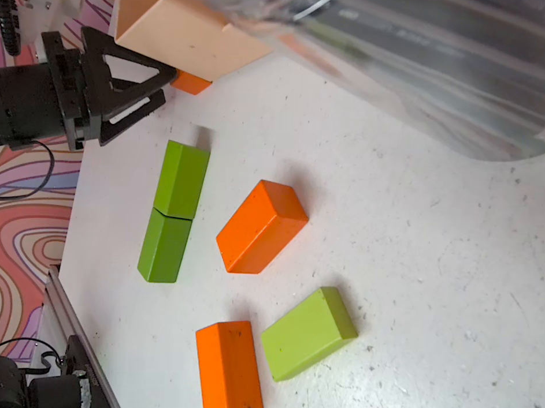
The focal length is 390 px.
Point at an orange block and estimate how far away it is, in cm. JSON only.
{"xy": [270, 219], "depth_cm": 24.0}
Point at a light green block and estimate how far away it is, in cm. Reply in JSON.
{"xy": [316, 327], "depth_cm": 22.1}
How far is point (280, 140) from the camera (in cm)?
28.6
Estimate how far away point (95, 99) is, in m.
0.307
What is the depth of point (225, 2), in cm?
8.5
